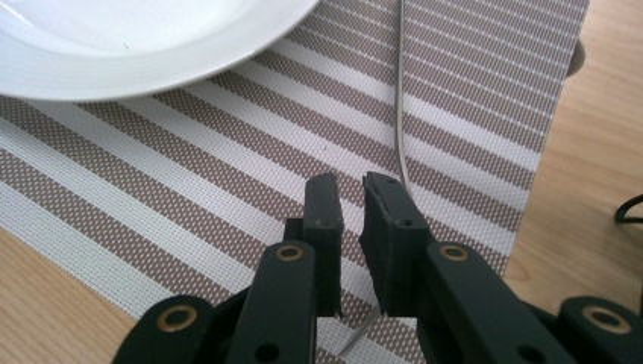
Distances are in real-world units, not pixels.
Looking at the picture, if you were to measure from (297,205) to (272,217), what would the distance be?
12 millimetres

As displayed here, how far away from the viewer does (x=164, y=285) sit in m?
0.130

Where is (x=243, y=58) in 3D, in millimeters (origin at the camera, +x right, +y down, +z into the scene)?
(-30, -49, 130)

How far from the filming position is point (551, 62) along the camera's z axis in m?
0.184

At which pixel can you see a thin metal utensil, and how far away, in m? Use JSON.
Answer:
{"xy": [401, 99], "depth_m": 0.168}

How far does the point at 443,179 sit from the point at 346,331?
0.080 metres

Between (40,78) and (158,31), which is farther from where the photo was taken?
(158,31)

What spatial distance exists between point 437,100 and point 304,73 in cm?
7.1

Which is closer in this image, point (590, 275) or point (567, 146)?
point (590, 275)

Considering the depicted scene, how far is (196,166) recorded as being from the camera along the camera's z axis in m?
0.151

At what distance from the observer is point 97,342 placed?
0.122 metres

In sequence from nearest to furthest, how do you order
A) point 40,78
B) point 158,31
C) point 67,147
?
point 40,78
point 67,147
point 158,31

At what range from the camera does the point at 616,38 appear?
7.61 inches

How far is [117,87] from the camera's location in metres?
0.123

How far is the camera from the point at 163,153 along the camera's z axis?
6.02 inches

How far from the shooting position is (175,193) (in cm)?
14.5

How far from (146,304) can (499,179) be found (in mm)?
162

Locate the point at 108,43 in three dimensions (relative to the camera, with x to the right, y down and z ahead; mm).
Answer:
(-108, -71, 166)
